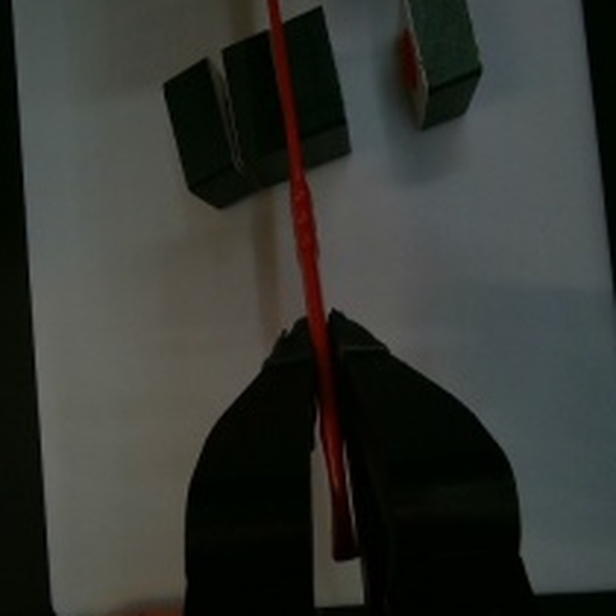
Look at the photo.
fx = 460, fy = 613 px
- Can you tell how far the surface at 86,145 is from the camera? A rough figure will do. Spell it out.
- twenty-three centimetres
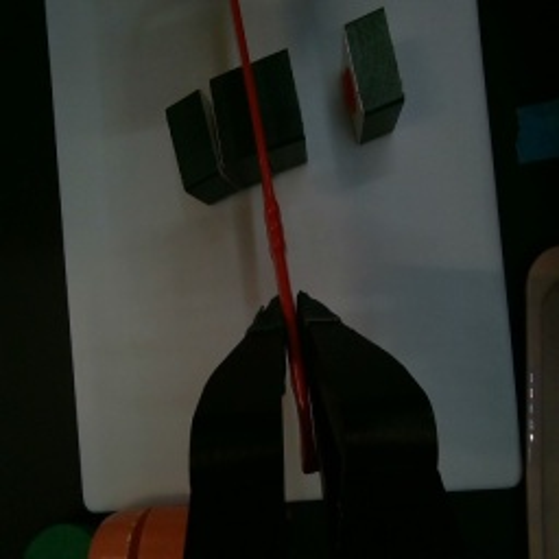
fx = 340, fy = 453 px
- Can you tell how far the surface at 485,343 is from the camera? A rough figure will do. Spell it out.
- twenty centimetres
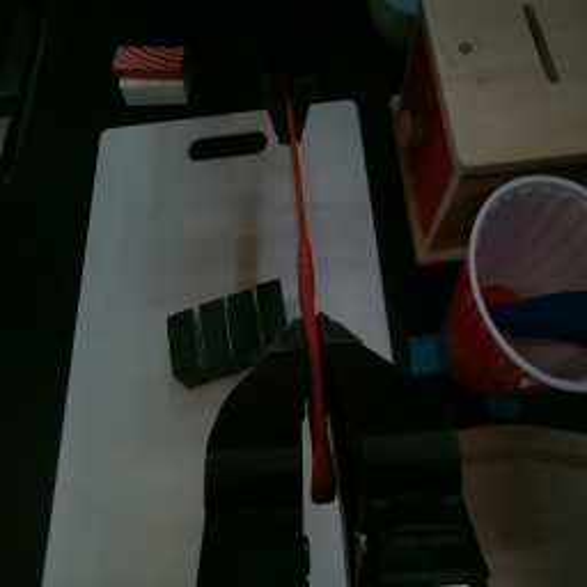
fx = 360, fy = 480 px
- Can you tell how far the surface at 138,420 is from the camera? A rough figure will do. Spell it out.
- twenty-eight centimetres
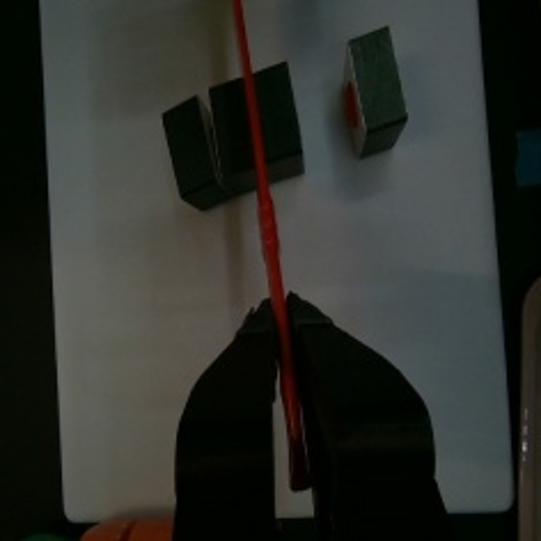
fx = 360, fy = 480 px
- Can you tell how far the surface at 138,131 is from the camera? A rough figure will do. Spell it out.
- twenty-four centimetres
